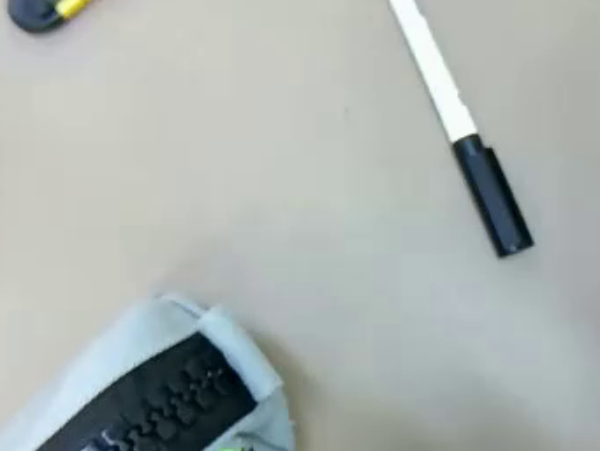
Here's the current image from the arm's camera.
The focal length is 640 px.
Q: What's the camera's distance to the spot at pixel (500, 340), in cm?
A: Around 24.1 cm.
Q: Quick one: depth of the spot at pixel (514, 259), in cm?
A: Around 24.8 cm.
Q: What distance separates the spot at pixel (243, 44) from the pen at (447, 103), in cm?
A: Around 9.1 cm.
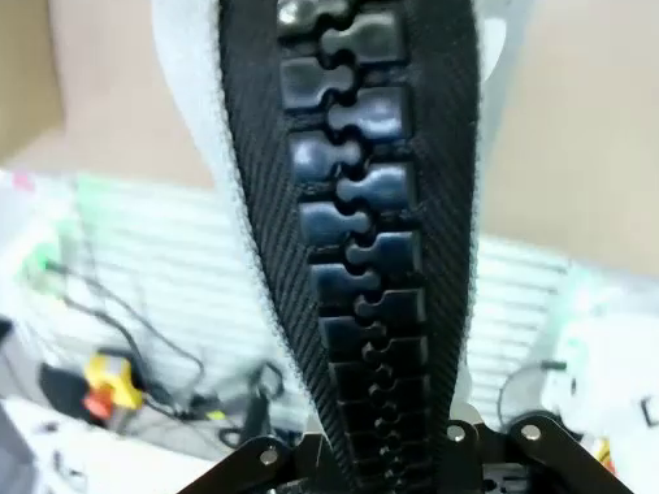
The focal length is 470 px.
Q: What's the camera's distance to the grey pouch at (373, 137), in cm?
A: Around 5.1 cm.
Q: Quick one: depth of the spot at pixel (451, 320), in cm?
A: Around 6.3 cm.
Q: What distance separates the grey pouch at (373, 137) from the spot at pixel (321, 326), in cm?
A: Around 2.6 cm.
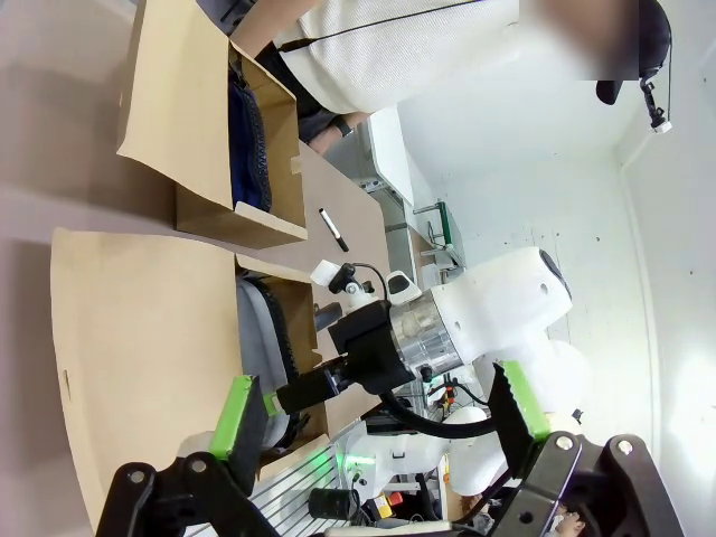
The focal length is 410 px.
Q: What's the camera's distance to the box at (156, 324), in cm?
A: Around 30.5 cm.
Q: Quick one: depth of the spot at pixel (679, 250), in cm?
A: Around 250.5 cm.
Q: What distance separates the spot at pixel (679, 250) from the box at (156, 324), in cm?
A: Around 351.0 cm.
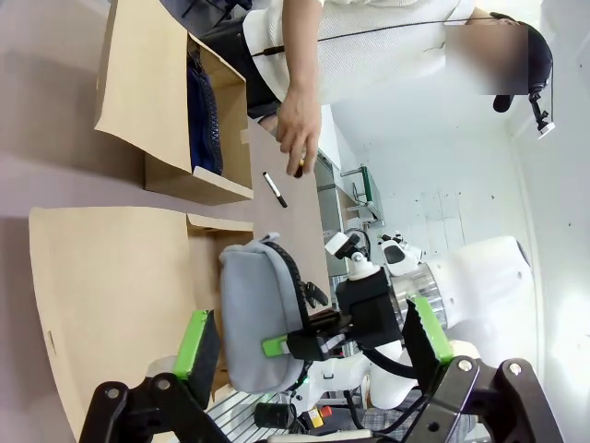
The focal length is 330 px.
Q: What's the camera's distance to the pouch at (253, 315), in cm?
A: Around 40.6 cm.
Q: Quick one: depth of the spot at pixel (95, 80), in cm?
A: Around 37.2 cm.
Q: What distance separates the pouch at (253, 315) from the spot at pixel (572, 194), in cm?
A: Around 322.6 cm.
